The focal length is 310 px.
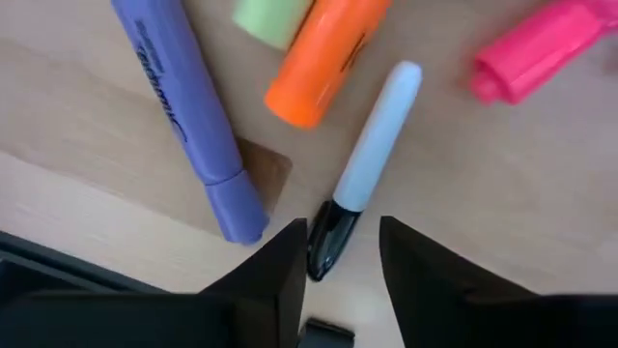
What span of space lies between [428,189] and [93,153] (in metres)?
0.131

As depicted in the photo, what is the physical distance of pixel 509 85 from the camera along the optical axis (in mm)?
85

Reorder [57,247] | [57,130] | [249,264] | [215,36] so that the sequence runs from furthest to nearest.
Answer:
[57,247]
[57,130]
[215,36]
[249,264]

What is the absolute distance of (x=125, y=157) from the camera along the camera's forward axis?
0.400 feet

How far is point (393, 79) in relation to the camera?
0.091m

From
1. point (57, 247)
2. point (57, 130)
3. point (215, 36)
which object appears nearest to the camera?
point (215, 36)

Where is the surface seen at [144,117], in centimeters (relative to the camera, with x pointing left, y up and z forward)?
(6.1, 2.1, 11.3)

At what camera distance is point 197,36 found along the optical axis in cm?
9.8

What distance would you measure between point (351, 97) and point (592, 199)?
0.304 ft

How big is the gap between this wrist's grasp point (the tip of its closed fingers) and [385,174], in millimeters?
25

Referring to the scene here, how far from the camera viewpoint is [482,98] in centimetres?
9.3

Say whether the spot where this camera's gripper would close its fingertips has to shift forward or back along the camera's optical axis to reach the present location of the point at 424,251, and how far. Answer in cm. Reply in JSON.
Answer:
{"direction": "back", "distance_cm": 3.3}

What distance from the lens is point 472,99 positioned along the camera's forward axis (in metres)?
0.098

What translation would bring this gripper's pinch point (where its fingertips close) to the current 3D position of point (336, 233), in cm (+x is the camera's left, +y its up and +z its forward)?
(0.1, -0.3, 0.5)

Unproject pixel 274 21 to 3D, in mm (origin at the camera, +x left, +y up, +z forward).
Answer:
(9, 41, 82)

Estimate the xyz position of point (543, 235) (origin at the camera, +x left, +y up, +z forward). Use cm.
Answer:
(-8.9, -2.3, 11.7)

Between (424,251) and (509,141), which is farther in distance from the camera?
(509,141)

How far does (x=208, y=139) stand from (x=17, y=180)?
0.104m

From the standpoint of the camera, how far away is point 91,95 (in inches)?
4.39

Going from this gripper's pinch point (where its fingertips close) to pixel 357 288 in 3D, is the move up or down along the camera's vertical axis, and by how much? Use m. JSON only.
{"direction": "down", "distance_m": 0.033}

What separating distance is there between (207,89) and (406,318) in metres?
0.087

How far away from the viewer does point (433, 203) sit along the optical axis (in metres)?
0.116

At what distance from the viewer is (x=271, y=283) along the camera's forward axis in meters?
0.061

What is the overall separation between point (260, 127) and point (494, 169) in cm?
8.3

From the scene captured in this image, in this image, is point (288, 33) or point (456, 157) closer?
point (288, 33)

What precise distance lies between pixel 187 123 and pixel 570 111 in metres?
0.118

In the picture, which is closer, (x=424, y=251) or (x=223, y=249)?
(x=424, y=251)
